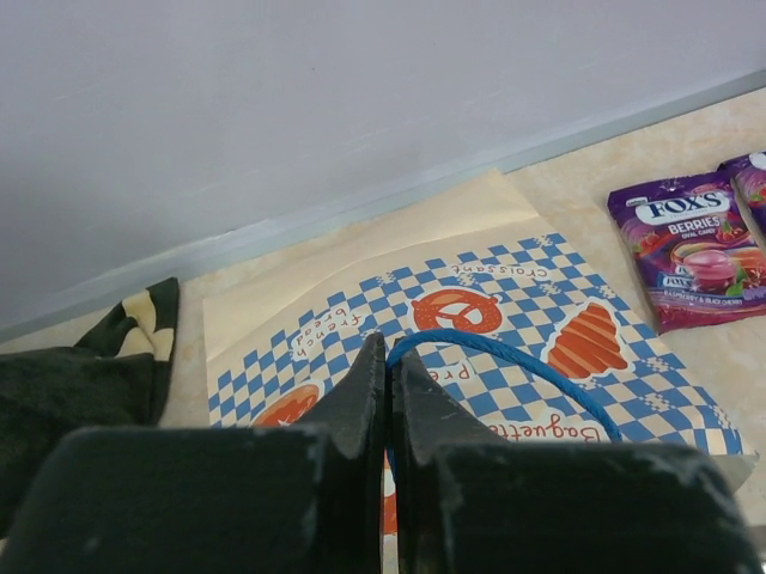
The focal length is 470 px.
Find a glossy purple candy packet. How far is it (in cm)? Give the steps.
Position in the image: (700, 263)
Opposite edges: (664, 179), (724, 322)
Size in the image = sqrt((724 - 664)^2 + (322 - 179)^2) = 155 px
True size: about 16.7 cm
Depth = focal length * true size / size in the image = 470 * 16.7 / 155 = 50.6 cm
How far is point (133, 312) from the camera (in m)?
0.524
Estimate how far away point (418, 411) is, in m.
0.086
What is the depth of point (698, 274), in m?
0.468
